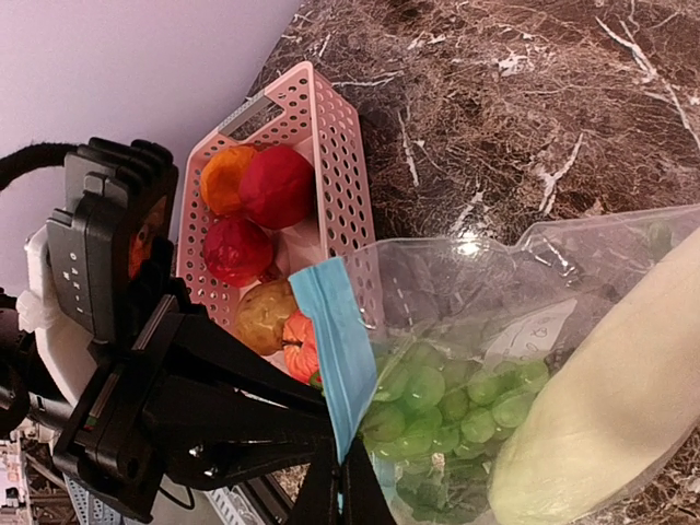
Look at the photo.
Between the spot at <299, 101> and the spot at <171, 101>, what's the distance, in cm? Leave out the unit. 28.6
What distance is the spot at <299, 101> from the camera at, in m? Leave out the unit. 0.353
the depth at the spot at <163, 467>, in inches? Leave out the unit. 4.9
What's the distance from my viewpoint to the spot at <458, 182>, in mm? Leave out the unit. 286
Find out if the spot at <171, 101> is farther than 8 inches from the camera yes
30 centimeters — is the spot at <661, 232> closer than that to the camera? yes
